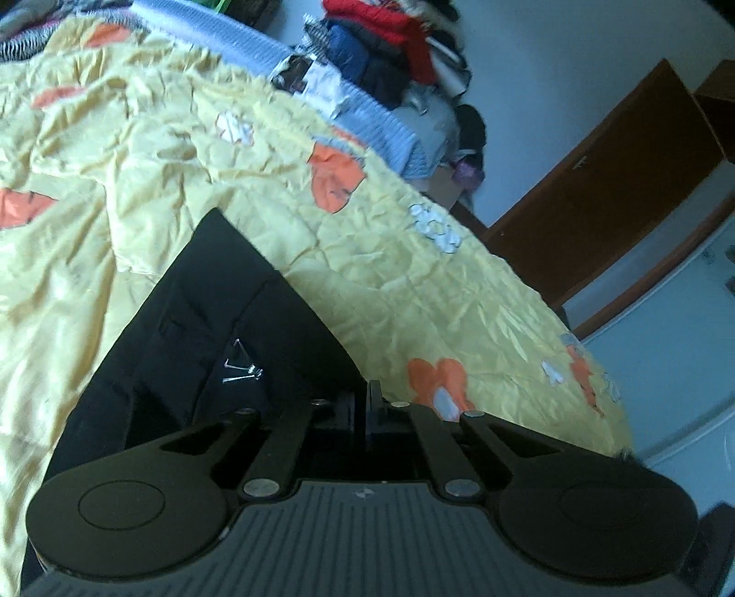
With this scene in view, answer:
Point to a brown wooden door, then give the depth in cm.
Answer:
(611, 183), 177.2 cm

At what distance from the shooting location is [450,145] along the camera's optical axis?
5.608ft

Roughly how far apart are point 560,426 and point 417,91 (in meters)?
1.753

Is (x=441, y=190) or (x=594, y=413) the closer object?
(x=594, y=413)

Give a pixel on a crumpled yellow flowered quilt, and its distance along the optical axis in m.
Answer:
(391, 256), 0.403 m

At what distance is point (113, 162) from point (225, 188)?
11.9cm

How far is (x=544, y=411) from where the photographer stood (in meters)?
0.410

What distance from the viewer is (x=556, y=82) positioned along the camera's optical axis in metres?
1.567

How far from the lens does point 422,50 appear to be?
1.303 m

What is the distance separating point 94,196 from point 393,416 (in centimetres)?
28.6

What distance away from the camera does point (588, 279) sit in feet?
7.219

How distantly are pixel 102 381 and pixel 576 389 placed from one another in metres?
0.646

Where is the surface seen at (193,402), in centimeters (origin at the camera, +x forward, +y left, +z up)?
(17.2, 9.7, -5.3)

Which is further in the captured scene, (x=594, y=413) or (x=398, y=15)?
(x=398, y=15)

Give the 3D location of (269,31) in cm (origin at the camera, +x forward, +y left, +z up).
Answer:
(178.4, 67.8, 199.0)

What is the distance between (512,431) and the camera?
0.275ft

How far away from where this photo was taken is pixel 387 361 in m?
0.306

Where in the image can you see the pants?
[220,321]

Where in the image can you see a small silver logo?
[241, 364]

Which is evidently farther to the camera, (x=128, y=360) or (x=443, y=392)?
(x=443, y=392)

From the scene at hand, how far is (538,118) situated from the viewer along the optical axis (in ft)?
5.763
